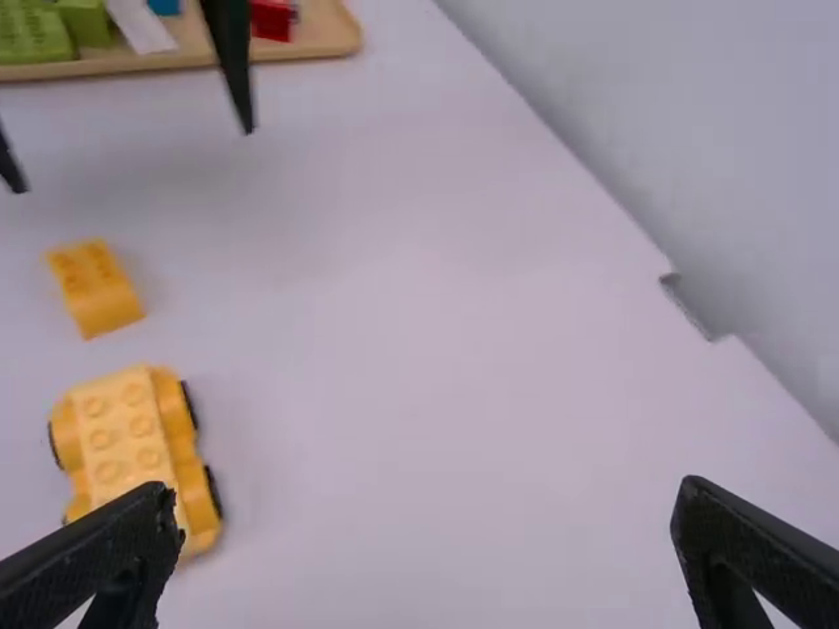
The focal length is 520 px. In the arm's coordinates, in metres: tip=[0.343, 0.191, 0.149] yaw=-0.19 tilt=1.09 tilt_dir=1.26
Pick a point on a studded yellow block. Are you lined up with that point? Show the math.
Studded yellow block: at (100, 298)
Going straight down, the gripper lands at: (337, 615)
Error right in the image ~ -0.148 m
Error up in the image ~ 0.148 m
Image right, in the arm's axes = (cos(yaw), sin(yaw)) = (cos(-0.19), sin(-0.19)) = (0.982, -0.189)
Image up, in the arm's axes = (-sin(yaw), cos(yaw)) = (0.189, 0.982)
Move = error right * image right + error up * image up = -0.148 * (0.982, -0.189) + 0.148 * (0.189, 0.982) = (-0.117, 0.173) m
Goal = tip + move = (0.343, 0.191) + (-0.117, 0.173) = (0.226, 0.364) m
Distance to move = sqrt((-0.117)**2 + 0.173**2) = 0.209 m
Lined up (within 0.02 m)? 0.209 >= 0.02, so no
